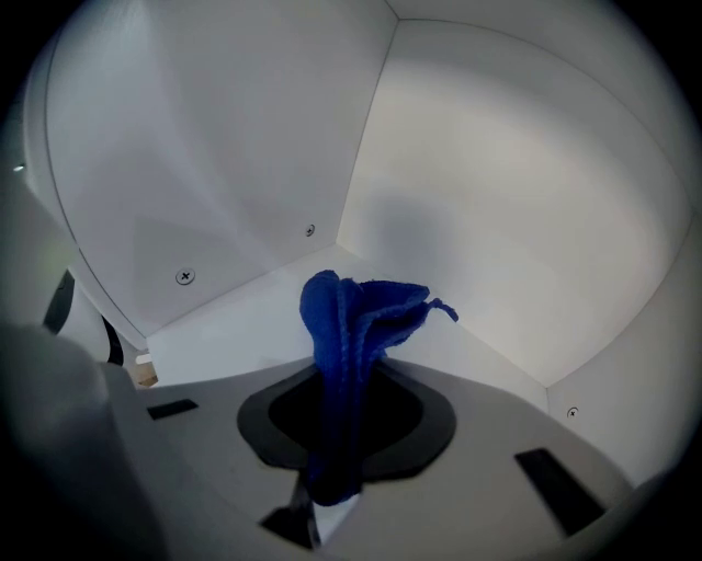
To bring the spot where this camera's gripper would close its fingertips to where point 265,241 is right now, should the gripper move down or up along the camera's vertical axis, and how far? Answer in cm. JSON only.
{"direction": "up", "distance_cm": 8.6}

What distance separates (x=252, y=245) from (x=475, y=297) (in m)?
0.23

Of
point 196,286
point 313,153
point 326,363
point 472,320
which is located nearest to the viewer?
point 326,363

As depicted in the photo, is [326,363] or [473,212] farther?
[473,212]

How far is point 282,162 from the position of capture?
0.11m

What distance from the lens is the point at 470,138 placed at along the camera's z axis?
0.10m

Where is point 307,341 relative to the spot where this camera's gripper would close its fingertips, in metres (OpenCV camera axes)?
(-0.029, 0.001, 0.024)

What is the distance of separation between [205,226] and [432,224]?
19.8 centimetres

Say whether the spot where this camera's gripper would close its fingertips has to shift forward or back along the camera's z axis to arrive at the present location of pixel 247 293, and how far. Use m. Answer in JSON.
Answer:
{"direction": "forward", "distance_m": 0.037}

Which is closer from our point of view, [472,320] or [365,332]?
[365,332]

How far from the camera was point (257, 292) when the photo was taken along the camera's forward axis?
148 mm

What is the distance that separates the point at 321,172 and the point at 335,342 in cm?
15.5

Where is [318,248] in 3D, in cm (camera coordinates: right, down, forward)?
(-4.5, -3.8, 22.0)

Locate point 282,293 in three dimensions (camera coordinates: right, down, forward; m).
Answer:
(-0.068, 0.017, 0.157)

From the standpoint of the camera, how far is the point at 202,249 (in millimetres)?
97

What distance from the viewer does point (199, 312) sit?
0.11 metres

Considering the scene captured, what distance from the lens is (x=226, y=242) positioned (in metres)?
0.11

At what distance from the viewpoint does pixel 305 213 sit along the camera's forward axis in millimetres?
165

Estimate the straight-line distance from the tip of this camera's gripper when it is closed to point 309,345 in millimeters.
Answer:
35

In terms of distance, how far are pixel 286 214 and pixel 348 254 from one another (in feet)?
0.35

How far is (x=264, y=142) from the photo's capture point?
0.09m

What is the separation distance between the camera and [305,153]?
4.81 inches

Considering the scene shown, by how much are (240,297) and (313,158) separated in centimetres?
14.5

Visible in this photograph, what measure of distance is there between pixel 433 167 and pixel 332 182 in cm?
10.6

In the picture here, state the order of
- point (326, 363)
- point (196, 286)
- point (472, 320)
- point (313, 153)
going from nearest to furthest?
point (326, 363), point (196, 286), point (313, 153), point (472, 320)

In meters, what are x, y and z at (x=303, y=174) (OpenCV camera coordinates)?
(-0.044, -0.093, 0.135)
